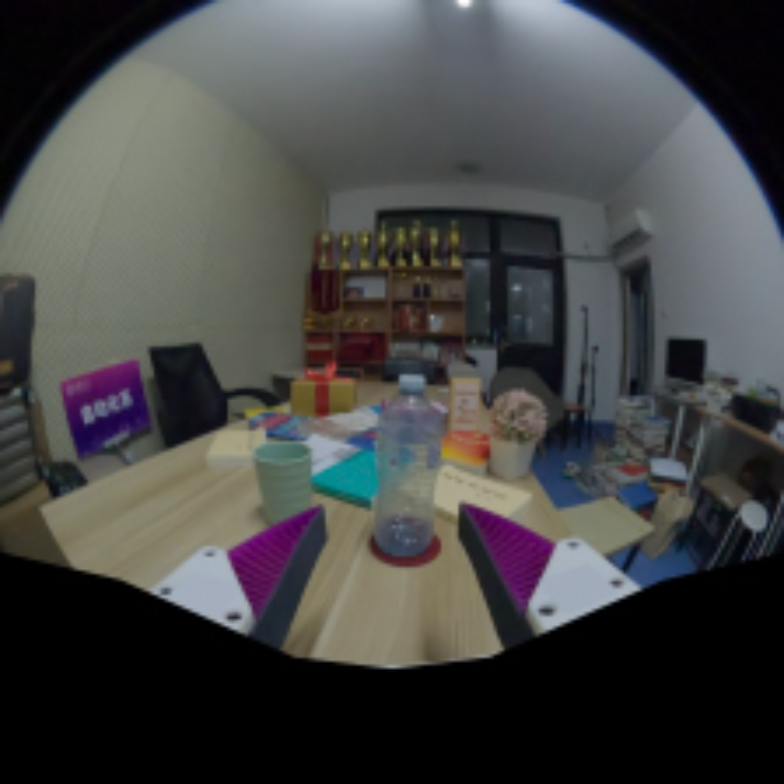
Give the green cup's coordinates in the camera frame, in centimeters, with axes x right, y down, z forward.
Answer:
(-13.7, 9.8, 34.8)
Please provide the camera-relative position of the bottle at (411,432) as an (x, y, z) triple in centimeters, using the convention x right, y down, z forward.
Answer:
(1.6, 4.0, 29.0)
